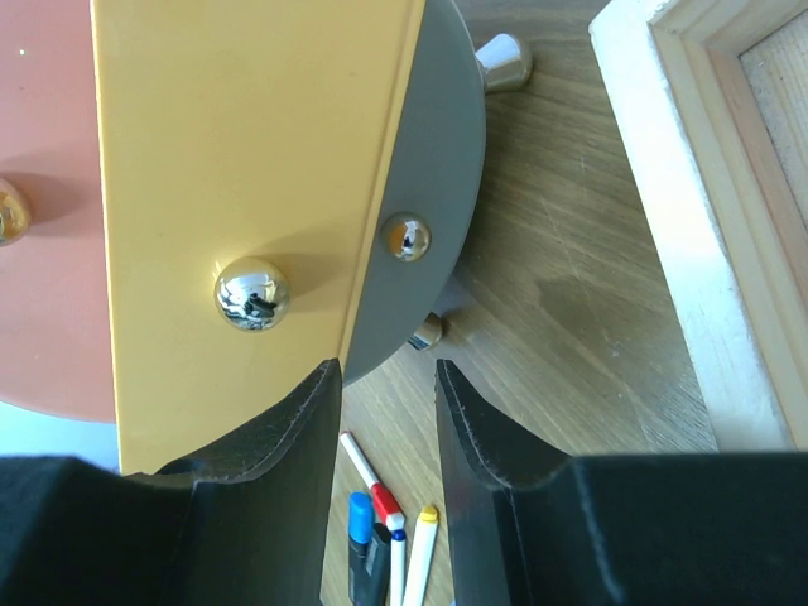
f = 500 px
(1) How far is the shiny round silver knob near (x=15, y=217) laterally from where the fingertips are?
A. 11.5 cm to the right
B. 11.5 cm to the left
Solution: B
